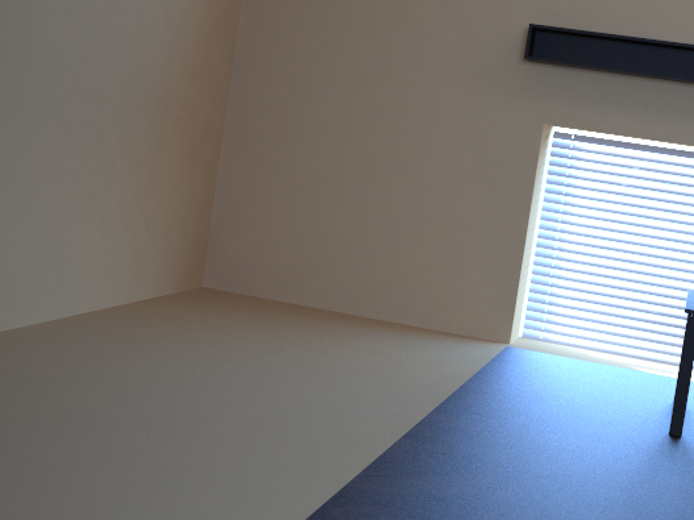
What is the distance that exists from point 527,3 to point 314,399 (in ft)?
10.4

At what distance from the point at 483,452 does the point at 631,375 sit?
2.36 meters

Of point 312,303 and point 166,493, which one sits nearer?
point 166,493

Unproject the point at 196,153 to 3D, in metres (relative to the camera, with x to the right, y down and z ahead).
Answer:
(-0.94, -0.67, 7.43)

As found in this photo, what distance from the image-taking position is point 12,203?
18.5 ft

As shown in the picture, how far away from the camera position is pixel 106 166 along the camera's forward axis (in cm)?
639

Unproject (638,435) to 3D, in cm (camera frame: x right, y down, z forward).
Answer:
(134, 81, 533)

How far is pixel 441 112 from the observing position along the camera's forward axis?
732cm

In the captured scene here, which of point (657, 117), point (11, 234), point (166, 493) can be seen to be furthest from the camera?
point (657, 117)

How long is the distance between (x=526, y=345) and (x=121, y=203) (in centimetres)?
262

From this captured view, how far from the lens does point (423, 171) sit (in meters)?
7.38

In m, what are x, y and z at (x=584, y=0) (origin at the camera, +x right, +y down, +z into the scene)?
(1.45, -1.59, 7.00)

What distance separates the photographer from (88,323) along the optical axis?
6.20m

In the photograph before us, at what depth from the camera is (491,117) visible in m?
7.23

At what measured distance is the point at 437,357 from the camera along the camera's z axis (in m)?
6.54

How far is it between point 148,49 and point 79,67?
703 mm

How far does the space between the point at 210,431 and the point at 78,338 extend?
1530 millimetres

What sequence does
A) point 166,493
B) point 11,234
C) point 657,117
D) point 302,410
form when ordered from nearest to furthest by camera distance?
point 166,493 → point 302,410 → point 11,234 → point 657,117

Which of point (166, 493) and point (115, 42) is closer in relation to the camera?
point (166, 493)

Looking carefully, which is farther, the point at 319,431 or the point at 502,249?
the point at 502,249

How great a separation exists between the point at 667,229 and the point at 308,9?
270cm

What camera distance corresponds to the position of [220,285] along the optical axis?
785cm

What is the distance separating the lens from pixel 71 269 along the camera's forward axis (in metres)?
6.25
